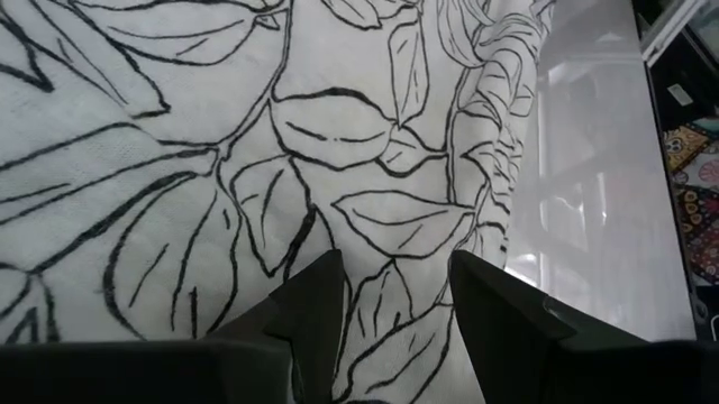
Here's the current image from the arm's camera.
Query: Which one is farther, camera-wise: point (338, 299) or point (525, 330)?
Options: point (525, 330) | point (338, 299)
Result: point (338, 299)
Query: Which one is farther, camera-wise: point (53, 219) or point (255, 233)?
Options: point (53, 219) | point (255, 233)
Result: point (255, 233)
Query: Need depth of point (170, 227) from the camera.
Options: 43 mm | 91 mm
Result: 91 mm
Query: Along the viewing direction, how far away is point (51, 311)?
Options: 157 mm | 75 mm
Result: 75 mm
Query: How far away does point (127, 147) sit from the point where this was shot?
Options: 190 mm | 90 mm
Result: 90 mm
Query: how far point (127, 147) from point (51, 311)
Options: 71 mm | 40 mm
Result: 40 mm
